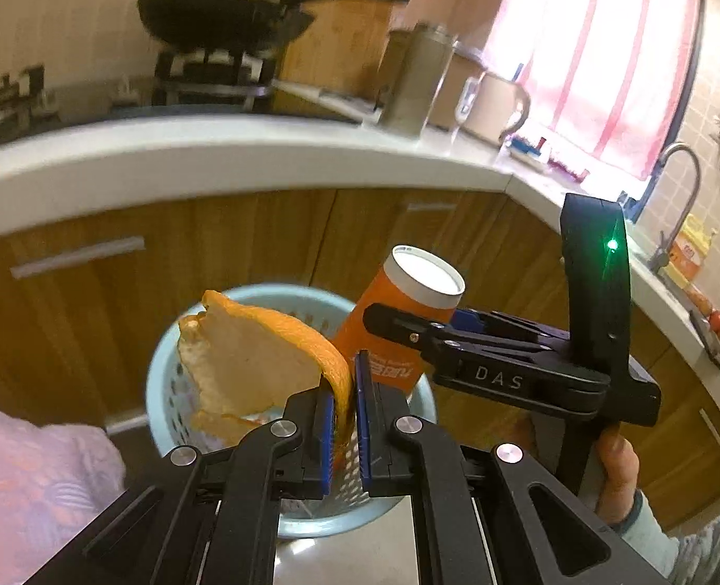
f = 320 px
Operator: Let me know the depth of the spot at [506, 247]. Report lengths in millimetres.
Robot: 683 mm
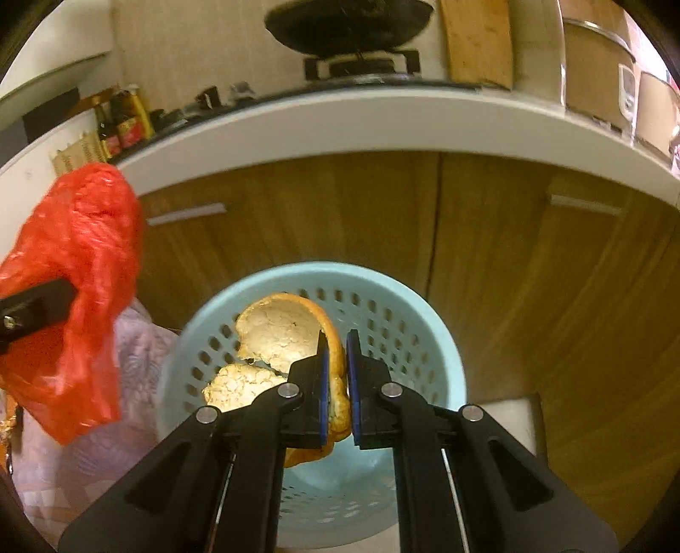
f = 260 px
Operator: Let me know the depth of the spot at [166, 263]. Report lengths in millimetres.
Robot: 371 mm
